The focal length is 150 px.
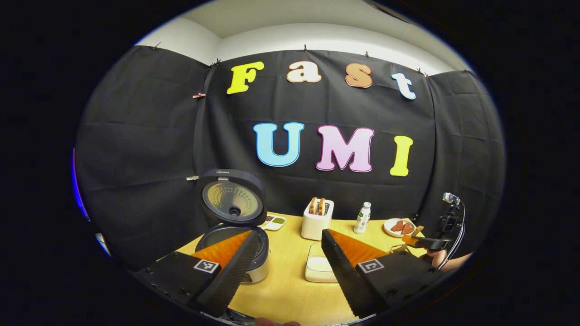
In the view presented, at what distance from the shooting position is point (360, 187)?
32.32 inches

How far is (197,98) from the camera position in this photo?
0.91m

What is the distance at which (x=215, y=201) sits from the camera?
17.49 inches

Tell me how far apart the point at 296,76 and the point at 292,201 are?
1.00 meters

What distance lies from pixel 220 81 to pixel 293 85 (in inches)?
24.99

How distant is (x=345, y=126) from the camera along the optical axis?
0.82 metres

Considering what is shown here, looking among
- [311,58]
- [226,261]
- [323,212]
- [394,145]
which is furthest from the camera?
[311,58]

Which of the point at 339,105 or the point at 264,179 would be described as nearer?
the point at 339,105

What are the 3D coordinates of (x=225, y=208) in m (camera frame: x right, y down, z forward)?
(-0.232, 0.181, 0.467)

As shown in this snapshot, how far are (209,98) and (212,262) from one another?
4.209 feet

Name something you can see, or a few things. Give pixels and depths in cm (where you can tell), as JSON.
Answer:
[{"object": "pale wooden table", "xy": [290, 290]}, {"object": "white lidded container", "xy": [319, 267], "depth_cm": 40.7}, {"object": "rice cooker", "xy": [233, 226], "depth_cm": 47.3}]

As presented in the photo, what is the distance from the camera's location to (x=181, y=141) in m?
0.84

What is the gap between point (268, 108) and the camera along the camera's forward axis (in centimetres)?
91.3

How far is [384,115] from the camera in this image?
716 mm

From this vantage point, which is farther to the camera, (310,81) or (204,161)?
(204,161)

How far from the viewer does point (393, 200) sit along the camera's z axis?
0.73m

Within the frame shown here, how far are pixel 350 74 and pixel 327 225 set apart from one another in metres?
1.07

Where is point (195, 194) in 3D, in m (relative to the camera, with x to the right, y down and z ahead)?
(-0.760, 0.270, 0.973)
